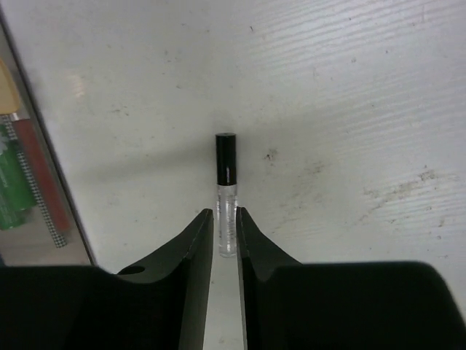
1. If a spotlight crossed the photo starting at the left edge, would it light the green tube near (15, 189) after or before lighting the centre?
before
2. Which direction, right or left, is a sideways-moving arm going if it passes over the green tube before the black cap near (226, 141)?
right
